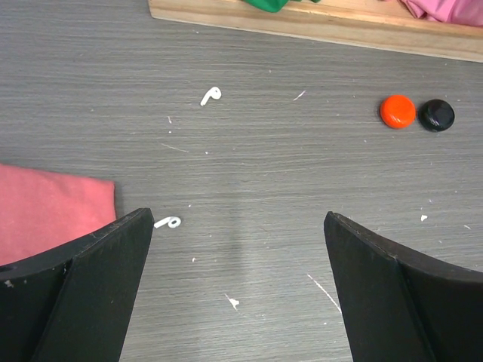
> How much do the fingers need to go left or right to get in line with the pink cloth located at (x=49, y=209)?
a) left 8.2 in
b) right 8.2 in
a)
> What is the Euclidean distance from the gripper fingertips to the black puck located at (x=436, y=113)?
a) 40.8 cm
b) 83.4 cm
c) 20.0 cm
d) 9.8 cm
a)
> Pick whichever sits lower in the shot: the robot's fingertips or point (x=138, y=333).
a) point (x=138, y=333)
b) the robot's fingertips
a)
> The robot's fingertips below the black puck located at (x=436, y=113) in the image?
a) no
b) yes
b)
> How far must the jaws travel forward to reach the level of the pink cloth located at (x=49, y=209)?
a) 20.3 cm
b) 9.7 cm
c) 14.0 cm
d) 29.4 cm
b)
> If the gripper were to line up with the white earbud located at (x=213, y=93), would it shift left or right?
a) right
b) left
b)
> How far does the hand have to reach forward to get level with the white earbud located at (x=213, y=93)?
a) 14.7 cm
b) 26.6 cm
b)
